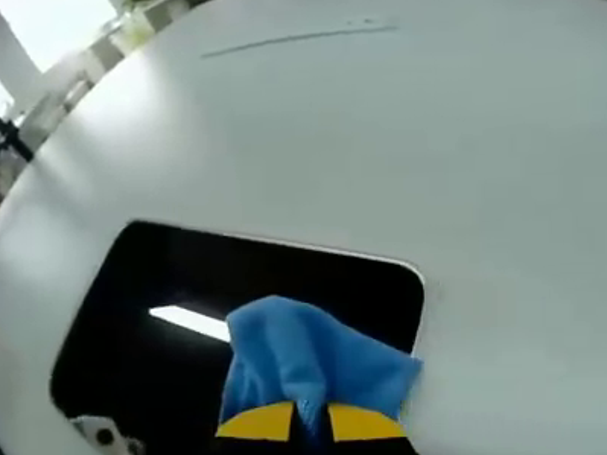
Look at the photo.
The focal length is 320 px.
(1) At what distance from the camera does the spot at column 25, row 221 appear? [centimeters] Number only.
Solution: 35.2
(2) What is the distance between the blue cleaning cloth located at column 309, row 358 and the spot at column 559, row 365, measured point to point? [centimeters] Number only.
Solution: 11.8
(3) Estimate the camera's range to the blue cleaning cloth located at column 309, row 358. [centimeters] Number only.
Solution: 11.3
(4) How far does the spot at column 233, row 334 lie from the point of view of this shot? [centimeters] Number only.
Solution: 12.8
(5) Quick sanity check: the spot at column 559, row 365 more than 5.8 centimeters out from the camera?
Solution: yes
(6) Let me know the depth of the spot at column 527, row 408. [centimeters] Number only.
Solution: 9.8
